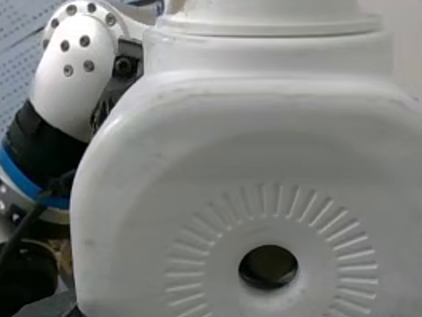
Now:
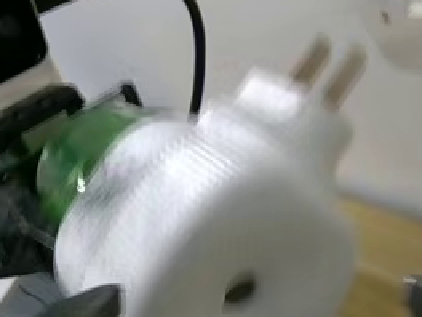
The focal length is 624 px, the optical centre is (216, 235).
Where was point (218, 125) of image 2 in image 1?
moved
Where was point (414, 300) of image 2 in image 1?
on the gripper
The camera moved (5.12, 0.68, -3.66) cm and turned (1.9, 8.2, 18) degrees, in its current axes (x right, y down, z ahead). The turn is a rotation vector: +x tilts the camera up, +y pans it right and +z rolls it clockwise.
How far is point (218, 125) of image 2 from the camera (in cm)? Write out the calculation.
Match in image 1: it moved, so can't triangulate
Estimated depth ~ 12.9 cm
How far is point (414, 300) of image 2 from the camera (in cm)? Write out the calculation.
Match in image 1: it moves with the camera, so can't triangulate
Estimated depth ~ 10.8 cm
